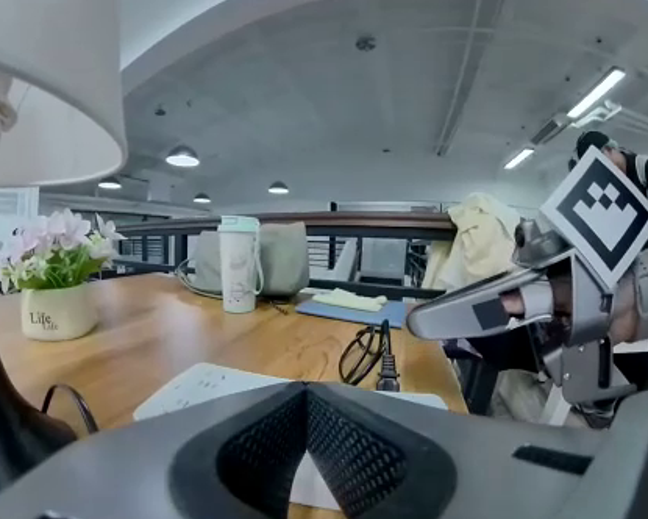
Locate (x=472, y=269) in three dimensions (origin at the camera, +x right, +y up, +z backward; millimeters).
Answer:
(366, -23, -532)

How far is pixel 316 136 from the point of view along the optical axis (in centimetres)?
439.5

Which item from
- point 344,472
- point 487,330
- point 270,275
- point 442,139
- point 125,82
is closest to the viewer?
point 344,472

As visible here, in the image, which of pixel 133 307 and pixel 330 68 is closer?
pixel 133 307

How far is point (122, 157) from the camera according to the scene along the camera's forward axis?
4.25 inches

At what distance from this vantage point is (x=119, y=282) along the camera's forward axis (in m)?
0.613

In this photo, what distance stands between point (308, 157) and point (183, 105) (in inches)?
113.01

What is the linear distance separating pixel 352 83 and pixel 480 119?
2.405 meters

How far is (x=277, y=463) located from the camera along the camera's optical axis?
0.237ft

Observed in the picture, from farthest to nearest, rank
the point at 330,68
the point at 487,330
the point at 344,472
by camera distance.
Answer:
1. the point at 330,68
2. the point at 487,330
3. the point at 344,472

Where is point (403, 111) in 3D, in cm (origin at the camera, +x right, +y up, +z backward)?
(135.9, 248.8, -353.5)

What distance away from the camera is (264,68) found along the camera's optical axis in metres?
2.562

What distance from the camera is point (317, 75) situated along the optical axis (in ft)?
9.056

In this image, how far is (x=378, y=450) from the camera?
6.0 centimetres

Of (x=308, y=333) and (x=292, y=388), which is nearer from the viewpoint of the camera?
(x=292, y=388)

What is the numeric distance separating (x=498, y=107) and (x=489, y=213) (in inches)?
165.37

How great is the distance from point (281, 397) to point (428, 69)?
3.808m

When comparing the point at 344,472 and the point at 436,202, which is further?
the point at 436,202

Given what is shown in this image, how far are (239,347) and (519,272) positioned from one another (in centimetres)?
31.5

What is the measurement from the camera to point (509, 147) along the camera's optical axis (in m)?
4.112

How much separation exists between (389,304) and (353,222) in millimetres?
290

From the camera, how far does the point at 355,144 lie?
4.729 metres

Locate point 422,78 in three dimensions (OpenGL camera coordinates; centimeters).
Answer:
(139.0, 251.0, -271.9)
